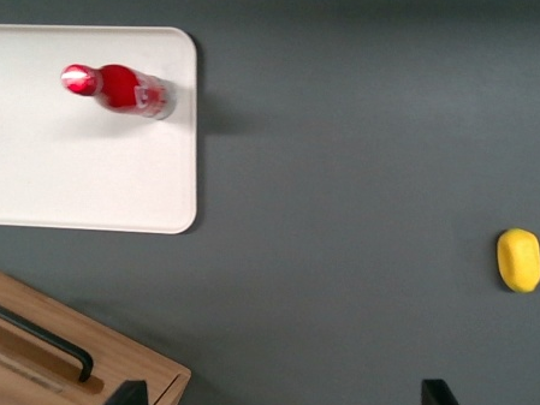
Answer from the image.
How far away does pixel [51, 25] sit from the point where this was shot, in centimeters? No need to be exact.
64

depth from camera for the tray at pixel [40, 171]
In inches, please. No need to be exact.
26

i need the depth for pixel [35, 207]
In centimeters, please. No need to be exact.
67

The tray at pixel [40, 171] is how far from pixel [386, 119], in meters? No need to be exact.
0.48

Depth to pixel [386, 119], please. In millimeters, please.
587

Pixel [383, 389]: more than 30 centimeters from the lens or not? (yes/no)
yes

